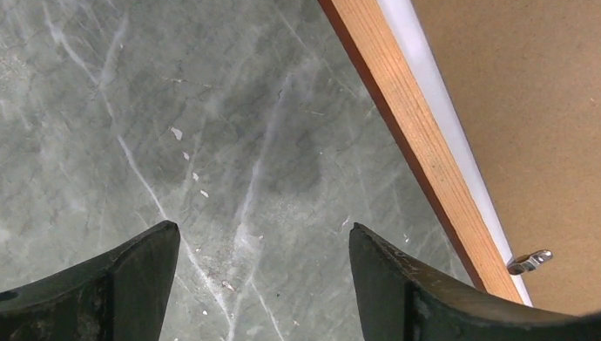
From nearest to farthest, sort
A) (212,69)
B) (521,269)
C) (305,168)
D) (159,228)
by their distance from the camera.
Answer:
(159,228) < (212,69) < (305,168) < (521,269)

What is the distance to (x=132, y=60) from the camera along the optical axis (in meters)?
0.148

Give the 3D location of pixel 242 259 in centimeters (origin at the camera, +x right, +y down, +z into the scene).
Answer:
(-2.9, 4.5, 18.6)

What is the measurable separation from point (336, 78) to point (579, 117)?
124 mm

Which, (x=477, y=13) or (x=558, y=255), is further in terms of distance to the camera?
(x=558, y=255)

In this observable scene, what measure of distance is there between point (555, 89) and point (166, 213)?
0.630ft

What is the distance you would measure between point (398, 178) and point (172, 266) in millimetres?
113

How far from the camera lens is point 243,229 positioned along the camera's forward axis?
0.593 ft

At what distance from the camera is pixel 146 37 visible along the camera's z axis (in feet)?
0.481

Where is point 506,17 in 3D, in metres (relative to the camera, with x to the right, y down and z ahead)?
(0.090, -0.067, 0.172)

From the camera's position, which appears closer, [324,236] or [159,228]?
[159,228]

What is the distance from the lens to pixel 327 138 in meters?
0.174

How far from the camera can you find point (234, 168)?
0.559 feet

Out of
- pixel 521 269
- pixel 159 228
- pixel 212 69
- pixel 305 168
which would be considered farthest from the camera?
pixel 521 269

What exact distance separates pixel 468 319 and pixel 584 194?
0.633ft

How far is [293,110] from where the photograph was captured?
16.7 cm

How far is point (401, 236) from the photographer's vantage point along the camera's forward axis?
7.84 inches

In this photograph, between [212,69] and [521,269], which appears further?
[521,269]

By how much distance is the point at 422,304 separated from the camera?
7.4 centimetres

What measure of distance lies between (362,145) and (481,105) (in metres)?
0.058

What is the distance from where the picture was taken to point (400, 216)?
0.195 metres

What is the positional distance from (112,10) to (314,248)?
0.452 feet

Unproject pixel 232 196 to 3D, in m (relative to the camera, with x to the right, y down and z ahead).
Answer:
(-0.032, 0.012, 0.174)
